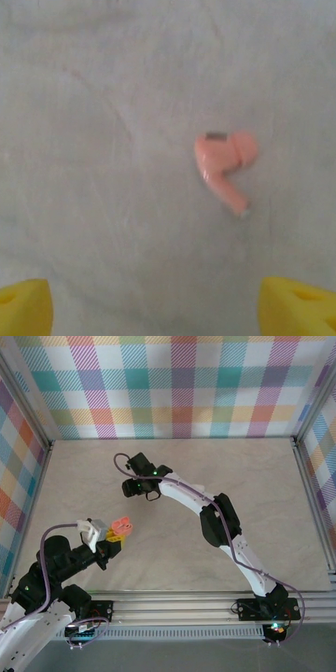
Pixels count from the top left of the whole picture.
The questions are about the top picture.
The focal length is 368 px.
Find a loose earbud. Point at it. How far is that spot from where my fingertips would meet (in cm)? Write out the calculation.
Where the fingertips would meet: pixel (153, 297), depth: about 9.3 cm
Loose earbud: pixel (225, 161), depth: about 13.5 cm
Forward = object depth - fingertip depth = 13.5 - 9.3 = 4.2 cm
Right of the fingertips: about 2.7 cm
Down from the fingertips: about -3.4 cm
Straight-line distance = sqrt(forward^2 + right^2 + down^2) = sqrt(4.2^2 + 2.7^2 + (-3.4)^2) = 6.0 cm
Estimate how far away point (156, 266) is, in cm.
14.3
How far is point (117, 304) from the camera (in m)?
0.14
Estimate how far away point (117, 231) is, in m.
0.15
